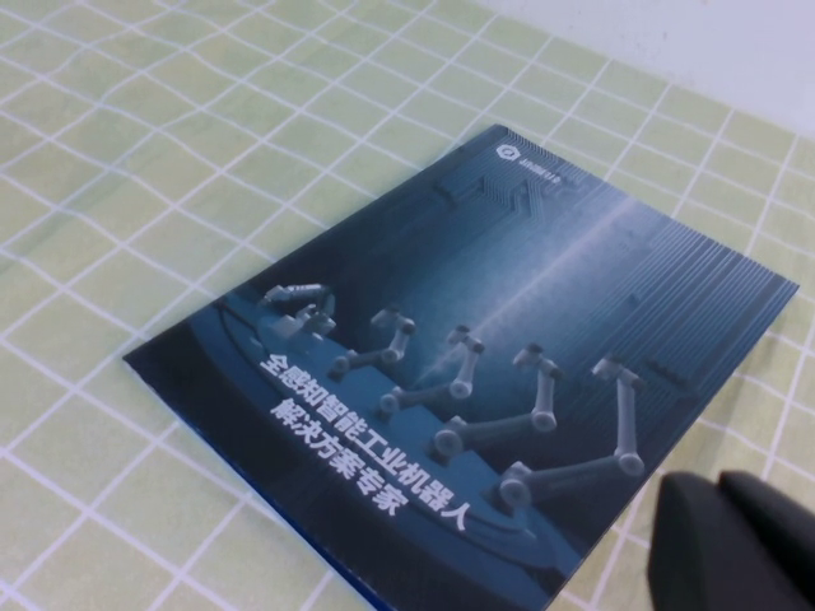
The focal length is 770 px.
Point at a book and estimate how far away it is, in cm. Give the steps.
Pixel: (451, 385)
Opposite edges: (320, 234), (639, 488)
Apparent size = sqrt((639 - 320)^2 + (488 - 234)^2) = 408 px
Physical size: about 20.9 cm
Distance from the camera = focal length * physical size / apparent size = 770 * 20.9 / 408 = 39.4 cm
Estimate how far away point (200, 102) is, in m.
0.481
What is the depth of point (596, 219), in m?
0.454
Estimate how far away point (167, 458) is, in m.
0.334
